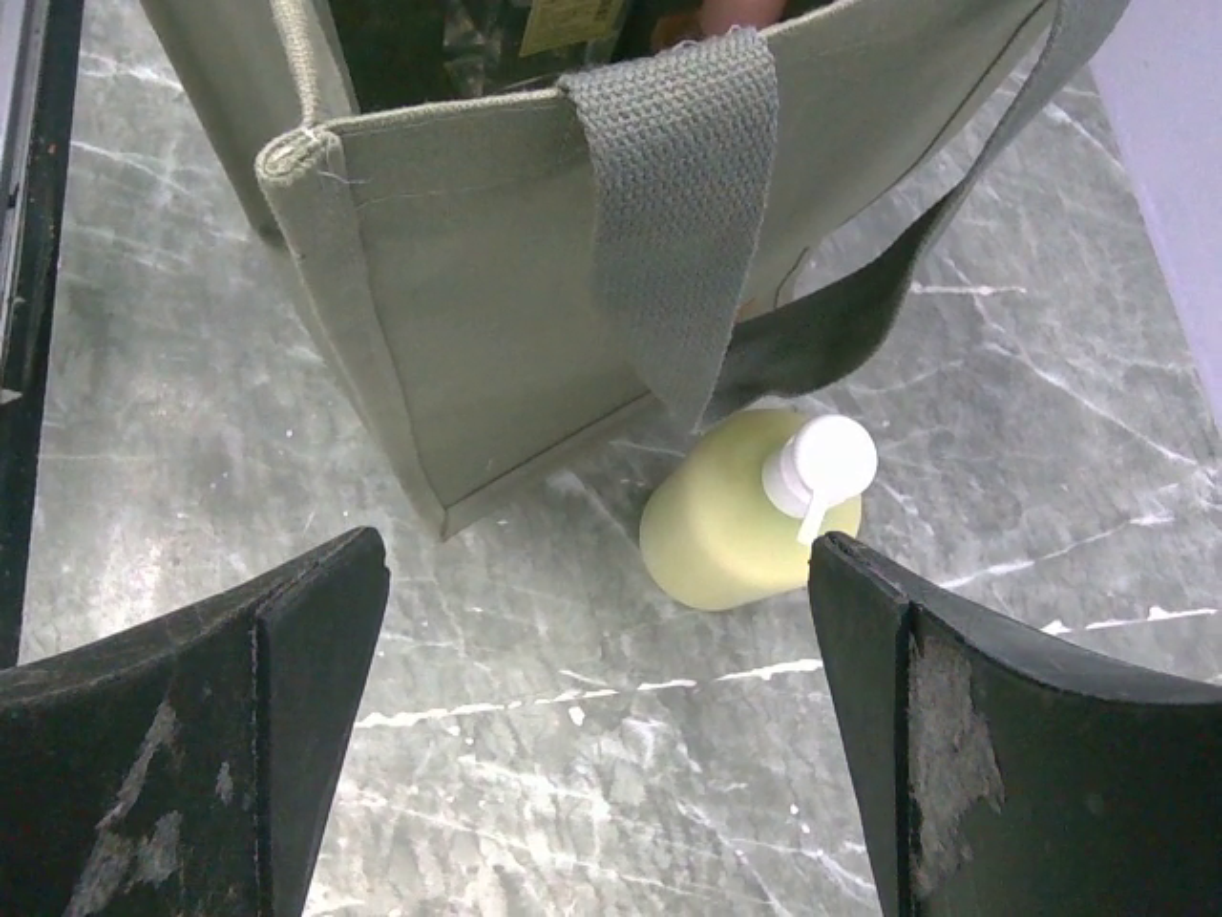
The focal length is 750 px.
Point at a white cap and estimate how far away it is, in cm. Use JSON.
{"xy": [825, 467], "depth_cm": 25.6}
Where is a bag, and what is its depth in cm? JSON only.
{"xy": [531, 262], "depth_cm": 19.3}
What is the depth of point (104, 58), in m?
0.439
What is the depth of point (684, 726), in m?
0.385
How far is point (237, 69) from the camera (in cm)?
25.6
